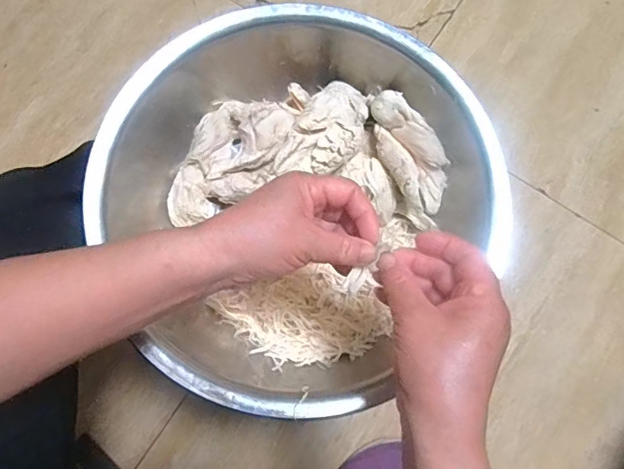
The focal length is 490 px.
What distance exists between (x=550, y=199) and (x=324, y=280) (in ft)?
1.588

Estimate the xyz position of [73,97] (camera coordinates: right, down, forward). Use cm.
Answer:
(-42.4, -24.3, 82.0)

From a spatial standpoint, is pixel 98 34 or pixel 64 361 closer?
pixel 64 361

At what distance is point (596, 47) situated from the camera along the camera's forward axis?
0.854 metres

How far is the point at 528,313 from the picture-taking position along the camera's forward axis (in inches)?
30.47

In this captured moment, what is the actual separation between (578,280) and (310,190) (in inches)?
25.00

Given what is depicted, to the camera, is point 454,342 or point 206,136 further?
point 206,136

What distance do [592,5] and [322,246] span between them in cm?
85.4

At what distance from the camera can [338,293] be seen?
20.02 inches

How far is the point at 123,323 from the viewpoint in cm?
30.6

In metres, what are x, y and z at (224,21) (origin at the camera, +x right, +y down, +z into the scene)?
(-0.087, -0.210, 0.455)

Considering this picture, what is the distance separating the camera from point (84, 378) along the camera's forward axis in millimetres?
725

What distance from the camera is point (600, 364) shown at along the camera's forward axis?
77.3 centimetres

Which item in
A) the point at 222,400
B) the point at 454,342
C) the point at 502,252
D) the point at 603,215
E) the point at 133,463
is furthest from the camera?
the point at 603,215

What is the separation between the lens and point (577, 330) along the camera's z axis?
0.777 m

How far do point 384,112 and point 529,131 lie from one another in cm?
43.6

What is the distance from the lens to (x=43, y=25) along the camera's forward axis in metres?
0.827

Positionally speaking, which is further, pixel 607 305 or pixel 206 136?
pixel 607 305

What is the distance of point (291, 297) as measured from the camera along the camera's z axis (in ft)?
1.666

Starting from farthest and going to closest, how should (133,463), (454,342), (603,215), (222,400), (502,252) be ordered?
(603,215), (133,463), (502,252), (222,400), (454,342)

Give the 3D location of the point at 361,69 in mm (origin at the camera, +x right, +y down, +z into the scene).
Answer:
(58, -192, 552)

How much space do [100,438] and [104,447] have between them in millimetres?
13

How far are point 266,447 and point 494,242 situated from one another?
472mm
